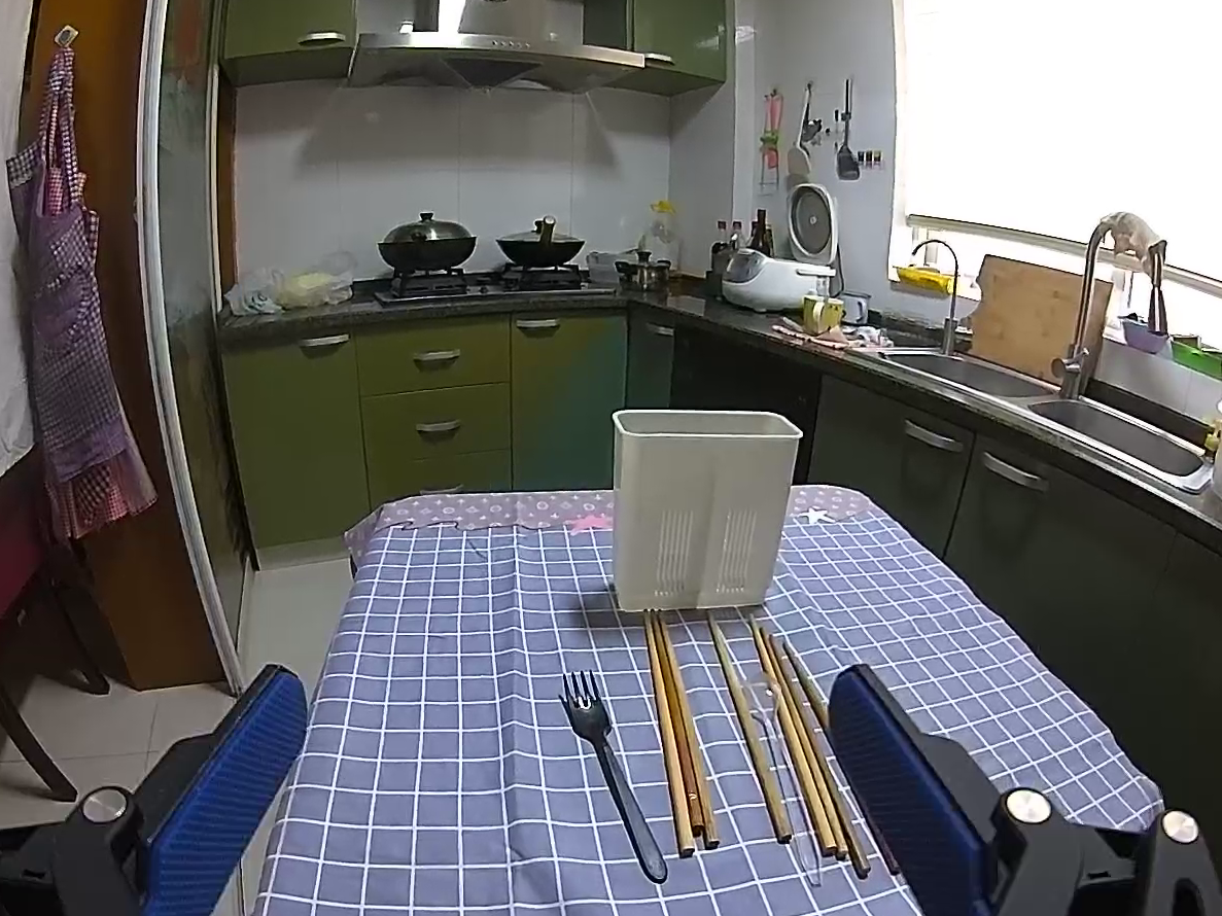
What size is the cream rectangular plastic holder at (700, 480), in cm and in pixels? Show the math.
True size ≈ 16.4 cm
Edge pixels: (707, 411), (707, 606)
Size in pixels = 606 − 411 = 195 px
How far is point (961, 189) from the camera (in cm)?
133.4
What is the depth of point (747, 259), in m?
1.717
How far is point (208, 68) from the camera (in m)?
1.352
